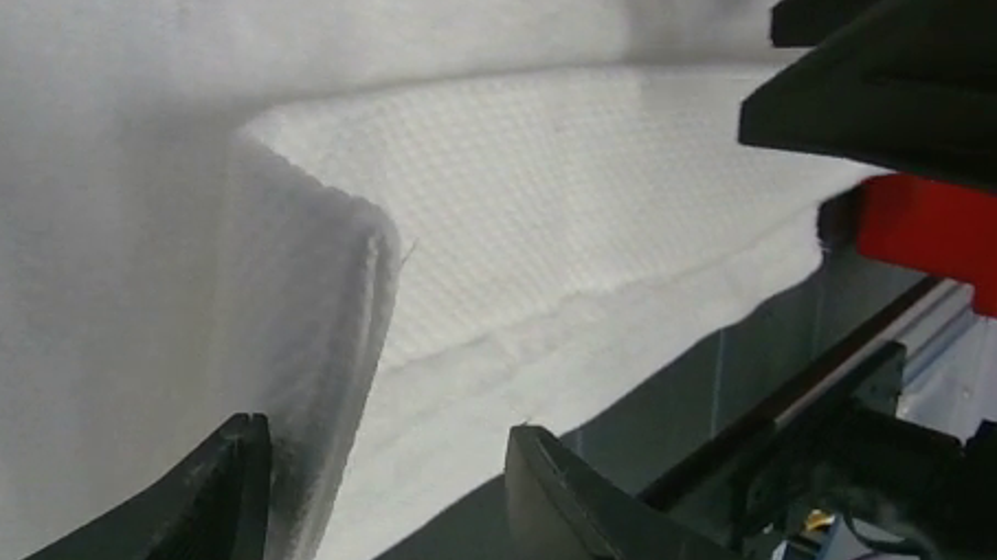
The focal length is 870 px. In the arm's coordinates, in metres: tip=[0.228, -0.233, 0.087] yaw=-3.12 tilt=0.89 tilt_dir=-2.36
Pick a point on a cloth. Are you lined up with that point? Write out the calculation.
Cloth: pixel (1, 23)
Spot straight below the gripper: (219, 355)
Gap right in the image ≈ -0.036 m
Gap up in the image ≈ 0.068 m
Image right, in the arm's axes = (cos(yaw), sin(yaw)) = (cos(-3.12), sin(-3.12)) = (-1.000, -0.022)
Image up, in the arm's axes = (-sin(yaw), cos(yaw)) = (0.022, -1.000)
Move = gap right · image right + gap up · image up = -0.036 · (-1.000, -0.022) + 0.068 · (0.022, -1.000) = (0.037, -0.067) m
Target = tip + move = (0.228, -0.233) + (0.037, -0.067) = (0.265, -0.300) m
Distance to move = √(0.037² + (-0.067)²) = 0.077 m
Lined up (within 0.02 m)? 0.077 ≥ 0.02, so no
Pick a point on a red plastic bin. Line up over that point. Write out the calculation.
Red plastic bin: pixel (978, 238)
Spot straight below the gripper: (219, 355)
Gap right in the image ≈ 0.379 m
Gap up in the image ≈ -0.018 m, ignoring height (the point only appears above the landing spot because of the viewpoint)
Image right, in the arm's axes = (cos(yaw), sin(yaw)) = (cos(-3.12), sin(-3.12)) = (-1.000, -0.022)
Image up, in the arm's axes = (-sin(yaw), cos(yaw)) = (0.022, -1.000)
Move = gap right · image right + gap up · image up = 0.379 · (-1.000, -0.022) + (-0.018) · (0.022, -1.000) = (-0.379, 0.010) m
Target = tip + move = (0.228, -0.233) + (-0.379, 0.010) = (-0.151, -0.223) m
Distance to move = √((-0.379)² + 0.010²) = 0.379 m
Lined up before the move (within 0.02 m)? 0.379 ≥ 0.02, so no
